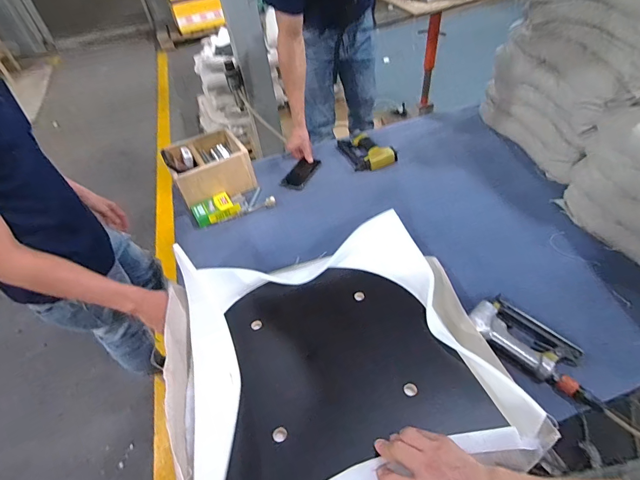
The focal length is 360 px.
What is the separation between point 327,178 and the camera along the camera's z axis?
1.12m

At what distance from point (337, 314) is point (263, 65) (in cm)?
125.0

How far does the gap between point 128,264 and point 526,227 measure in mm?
1198

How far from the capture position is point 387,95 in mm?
2289

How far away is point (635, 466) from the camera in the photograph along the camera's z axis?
1.16m

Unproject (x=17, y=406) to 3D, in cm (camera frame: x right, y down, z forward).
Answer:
(-132.8, 73.0, 156.0)

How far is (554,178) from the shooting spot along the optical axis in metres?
1.04

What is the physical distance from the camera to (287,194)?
42.53 inches

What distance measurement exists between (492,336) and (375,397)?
0.914 feet

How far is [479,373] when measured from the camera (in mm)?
601

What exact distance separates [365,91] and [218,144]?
69.6 cm

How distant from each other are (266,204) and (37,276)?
56.5 cm

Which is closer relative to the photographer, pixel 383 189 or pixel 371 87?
pixel 383 189

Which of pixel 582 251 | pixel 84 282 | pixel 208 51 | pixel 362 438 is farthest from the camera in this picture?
pixel 208 51

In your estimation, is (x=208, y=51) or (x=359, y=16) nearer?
(x=359, y=16)

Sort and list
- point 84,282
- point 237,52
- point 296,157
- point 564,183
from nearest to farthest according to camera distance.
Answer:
point 84,282 < point 564,183 < point 296,157 < point 237,52

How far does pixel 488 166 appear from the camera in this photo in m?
1.10

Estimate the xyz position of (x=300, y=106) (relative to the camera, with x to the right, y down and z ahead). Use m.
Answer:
(-0.064, -0.435, 1.160)

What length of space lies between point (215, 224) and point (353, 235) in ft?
1.37

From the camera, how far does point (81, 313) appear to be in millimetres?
939

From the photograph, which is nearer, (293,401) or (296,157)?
(293,401)

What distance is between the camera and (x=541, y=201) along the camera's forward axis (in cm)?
96.4

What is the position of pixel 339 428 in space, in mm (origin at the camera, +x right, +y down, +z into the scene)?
(31, 298, 560)
